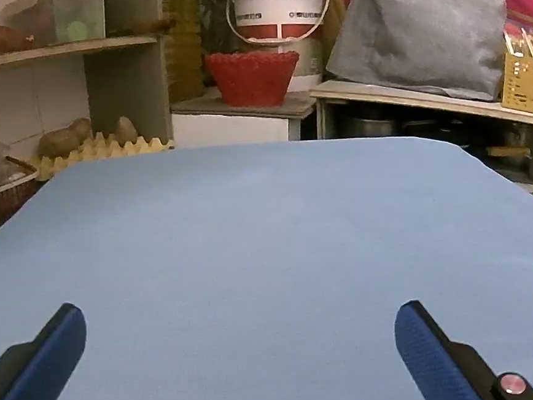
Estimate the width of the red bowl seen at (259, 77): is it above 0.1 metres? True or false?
True
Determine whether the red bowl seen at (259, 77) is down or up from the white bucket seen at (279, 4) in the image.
Down
